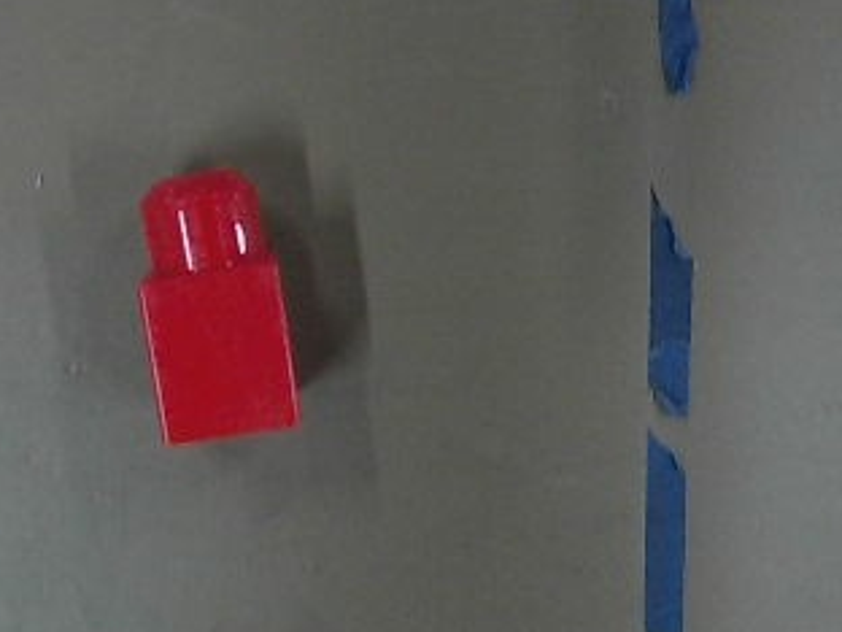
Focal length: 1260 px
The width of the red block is 30 mm.
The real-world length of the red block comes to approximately 58 mm.
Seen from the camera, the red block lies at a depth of 272 mm.
